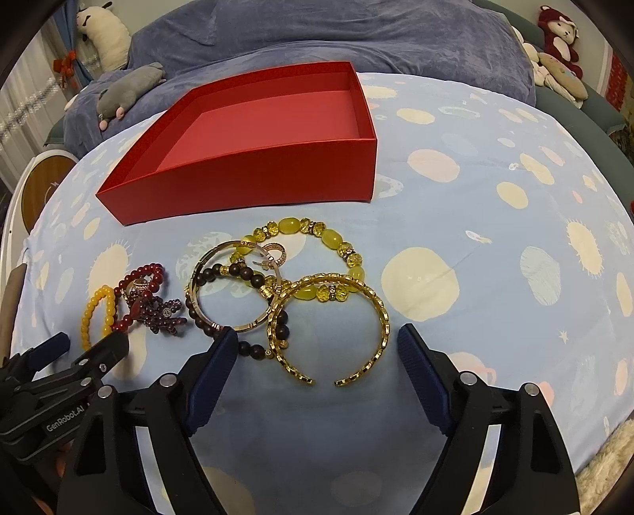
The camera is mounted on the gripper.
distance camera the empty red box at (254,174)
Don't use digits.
one hundred forty-six millimetres
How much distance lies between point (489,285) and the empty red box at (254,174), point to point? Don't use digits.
one hundred sixty-four millimetres
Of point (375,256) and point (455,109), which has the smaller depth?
point (375,256)
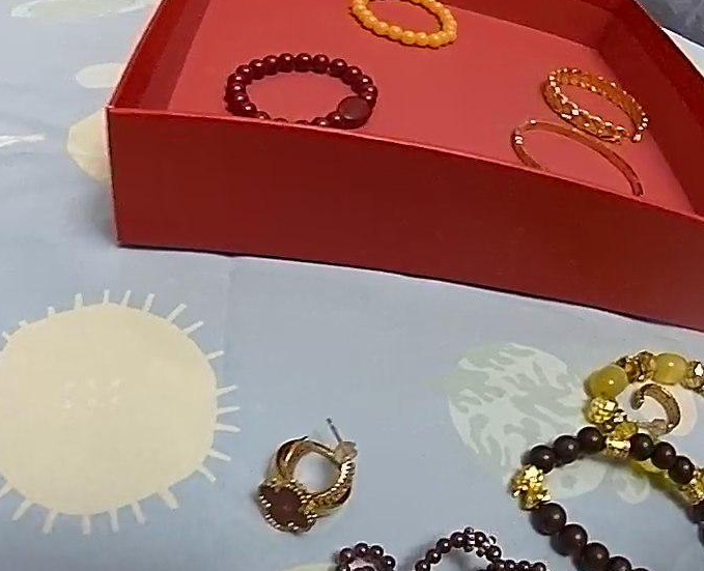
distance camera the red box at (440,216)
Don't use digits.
one hundred seventy-nine millimetres
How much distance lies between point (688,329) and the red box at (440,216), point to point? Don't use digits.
one hundred fourteen millimetres
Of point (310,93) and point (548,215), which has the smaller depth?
point (548,215)
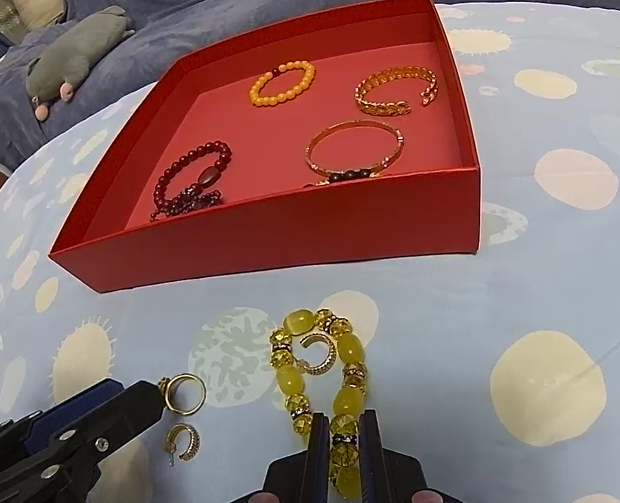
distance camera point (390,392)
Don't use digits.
one hundred forty-two millimetres
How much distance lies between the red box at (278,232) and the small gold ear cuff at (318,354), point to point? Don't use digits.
fifty-six millimetres
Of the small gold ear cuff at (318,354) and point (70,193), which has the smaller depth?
the small gold ear cuff at (318,354)
